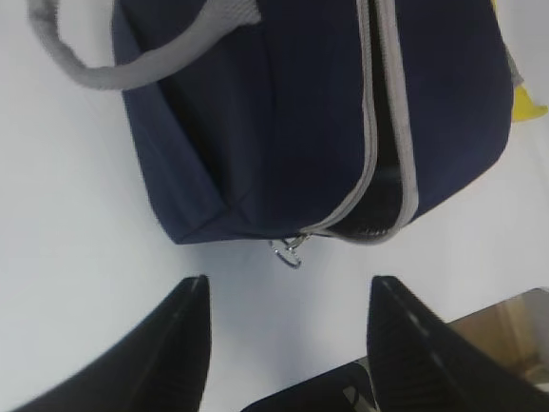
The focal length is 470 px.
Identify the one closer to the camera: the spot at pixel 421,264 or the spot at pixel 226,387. The spot at pixel 226,387 is nearer the lens.
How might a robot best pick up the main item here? By its grey strap
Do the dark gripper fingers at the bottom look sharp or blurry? Rather blurry
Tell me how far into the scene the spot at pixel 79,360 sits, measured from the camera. Approximately 368 mm.
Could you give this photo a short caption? A navy bag with grey trim and an open zip lies on a white surface in front of a gripper.
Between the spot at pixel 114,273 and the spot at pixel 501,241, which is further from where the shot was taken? Farther: the spot at pixel 501,241
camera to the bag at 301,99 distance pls That's 181 mm.
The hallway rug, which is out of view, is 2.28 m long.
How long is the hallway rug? The hallway rug is 2.28 m long.
